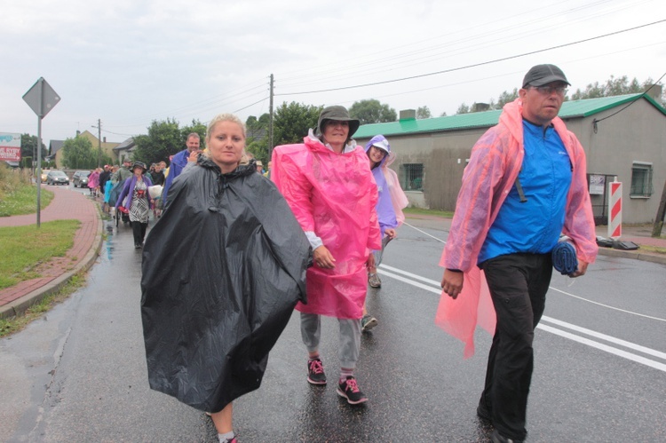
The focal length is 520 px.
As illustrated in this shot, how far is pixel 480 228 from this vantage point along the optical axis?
2721 mm

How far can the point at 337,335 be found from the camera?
4.86 metres

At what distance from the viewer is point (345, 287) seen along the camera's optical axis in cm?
326

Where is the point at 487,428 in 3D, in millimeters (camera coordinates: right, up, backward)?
(908, -1212, -3045)

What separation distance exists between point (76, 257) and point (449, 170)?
20.0 metres

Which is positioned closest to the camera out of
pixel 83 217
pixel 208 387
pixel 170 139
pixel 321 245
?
pixel 208 387

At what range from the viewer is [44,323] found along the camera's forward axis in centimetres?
525

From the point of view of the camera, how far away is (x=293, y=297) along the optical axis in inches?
102

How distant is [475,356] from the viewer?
4.28 metres

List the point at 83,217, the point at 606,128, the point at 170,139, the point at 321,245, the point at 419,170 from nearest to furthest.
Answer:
the point at 321,245 → the point at 83,217 → the point at 606,128 → the point at 419,170 → the point at 170,139

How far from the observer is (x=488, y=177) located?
8.79 ft

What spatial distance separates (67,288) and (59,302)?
63cm

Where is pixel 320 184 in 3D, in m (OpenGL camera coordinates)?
(-0.08, 0.23, -3.27)

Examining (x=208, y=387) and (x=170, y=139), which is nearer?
(x=208, y=387)

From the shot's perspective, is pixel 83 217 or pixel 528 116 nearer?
pixel 528 116

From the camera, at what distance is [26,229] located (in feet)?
39.6

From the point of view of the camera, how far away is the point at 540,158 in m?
2.73

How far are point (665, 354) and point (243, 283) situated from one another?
386cm

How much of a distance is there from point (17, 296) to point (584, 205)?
579cm

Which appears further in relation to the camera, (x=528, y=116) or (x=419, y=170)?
(x=419, y=170)

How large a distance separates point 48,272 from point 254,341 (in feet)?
19.3

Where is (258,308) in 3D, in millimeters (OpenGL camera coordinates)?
(-361, -424, -2531)

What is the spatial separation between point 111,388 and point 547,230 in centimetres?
300
